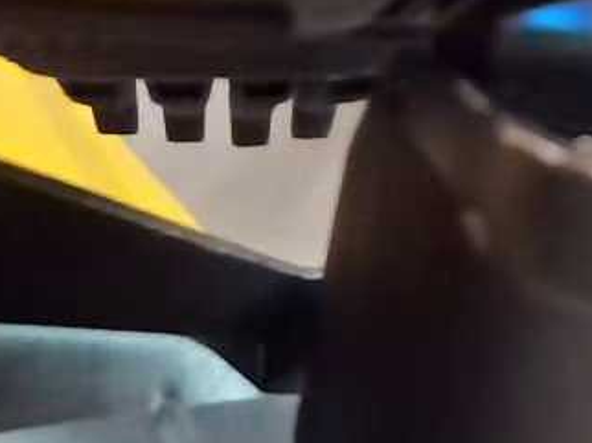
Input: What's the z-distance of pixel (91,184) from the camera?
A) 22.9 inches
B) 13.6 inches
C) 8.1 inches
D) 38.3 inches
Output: C
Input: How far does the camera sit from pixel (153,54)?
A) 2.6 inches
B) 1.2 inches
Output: A
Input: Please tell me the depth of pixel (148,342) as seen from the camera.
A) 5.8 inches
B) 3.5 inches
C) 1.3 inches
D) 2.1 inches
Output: B
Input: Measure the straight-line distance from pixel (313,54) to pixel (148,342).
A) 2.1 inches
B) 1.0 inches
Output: A
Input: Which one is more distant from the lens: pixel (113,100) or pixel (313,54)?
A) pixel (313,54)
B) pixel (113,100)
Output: B
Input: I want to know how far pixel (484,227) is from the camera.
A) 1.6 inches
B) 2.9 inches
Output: A
